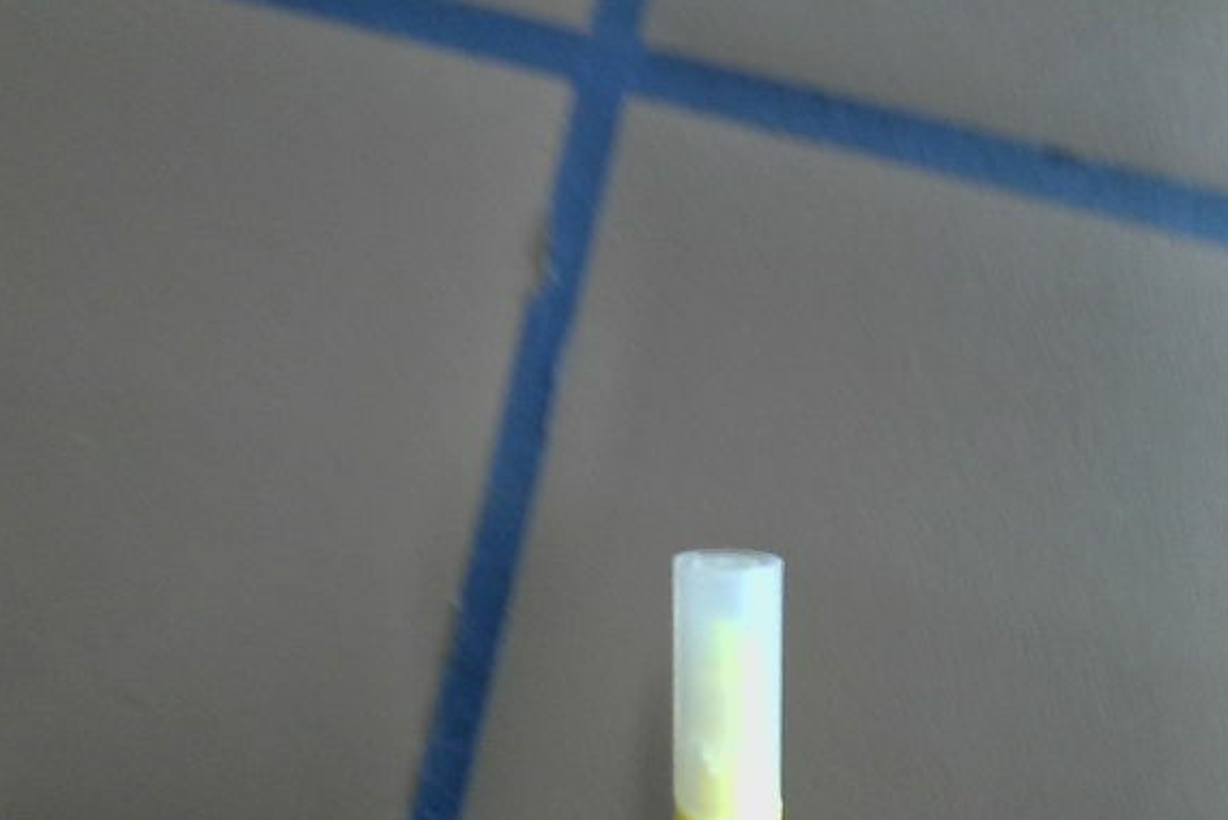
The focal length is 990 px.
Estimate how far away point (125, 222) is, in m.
0.19
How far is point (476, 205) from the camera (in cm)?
19.3
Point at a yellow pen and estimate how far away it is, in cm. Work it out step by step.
Position in the image: (727, 592)
Endpoints: (674, 762), (779, 762)
Span in pixels = 779 - 674 = 105 px
Physical span ≈ 1.5 cm
Depth = focal length × physical span / span in pixels = 990 × 1.5 / 105 = 14.1 cm
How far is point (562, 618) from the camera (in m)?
0.19
